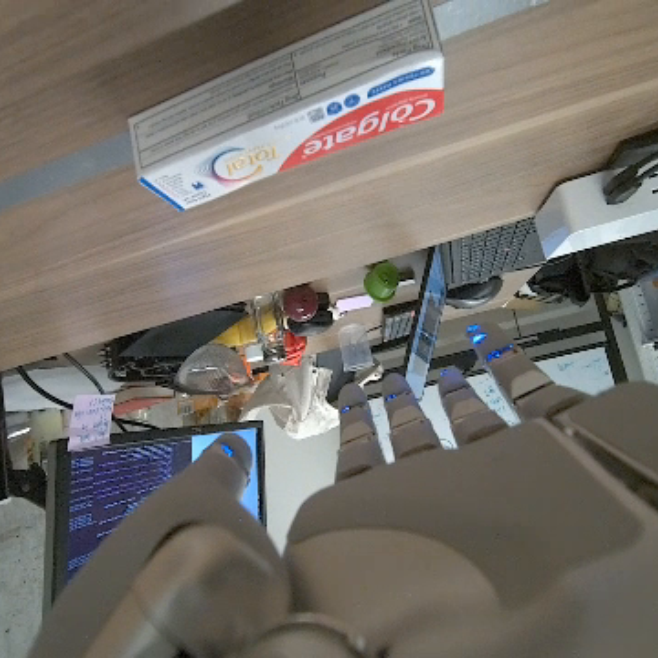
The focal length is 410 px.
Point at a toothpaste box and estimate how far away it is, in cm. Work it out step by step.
Pixel: (350, 84)
Edge pixels: (135, 163), (439, 48)
Size in the image = sqrt((439 - 135)^2 + (163 - 48)^2) = 325 px
Real size: about 14.0 cm
Distance from the camera = focal length * real size / size in the image = 410 * 14.0 / 325 = 17.7 cm
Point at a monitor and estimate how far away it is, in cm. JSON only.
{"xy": [108, 476], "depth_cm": 66.7}
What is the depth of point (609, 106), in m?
0.267
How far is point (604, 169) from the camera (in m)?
0.352
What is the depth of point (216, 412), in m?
1.584
